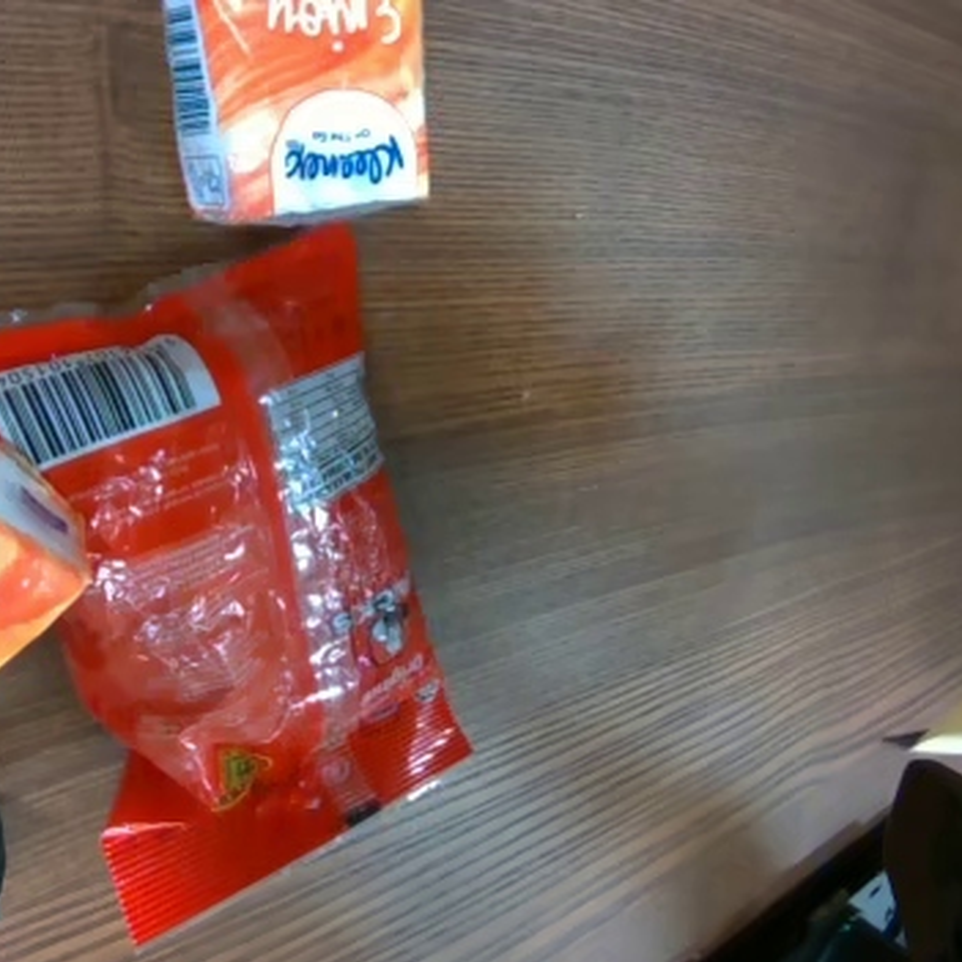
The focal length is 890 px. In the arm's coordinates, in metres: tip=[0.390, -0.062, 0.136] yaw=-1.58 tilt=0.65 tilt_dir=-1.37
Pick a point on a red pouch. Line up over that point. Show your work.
Red pouch: at (185, 412)
Spot straight below the gripper: (106, 511)
Offset right in the image ≈ 0.020 m
Offset up in the image ≈ 0.018 m
Image right, in the arm's axes = (cos(yaw), sin(yaw)) = (cos(-1.58), sin(-1.58)) = (-0.009, -1.000)
Image up, in the arm's axes = (-sin(yaw), cos(yaw)) = (1.000, -0.009)
Move = offset right × image right + offset up × image up = 0.020 × (-0.009, -1.000) + 0.018 × (1.000, -0.009) = (0.018, -0.020) m
Target = tip + move = (0.390, -0.062) + (0.018, -0.020) = (0.408, -0.082) m
Distance to move = √(0.018² + (-0.020)²) = 0.027 m
Lined up to begin with (within 0.02 m)? 0.027 ≥ 0.02, so no
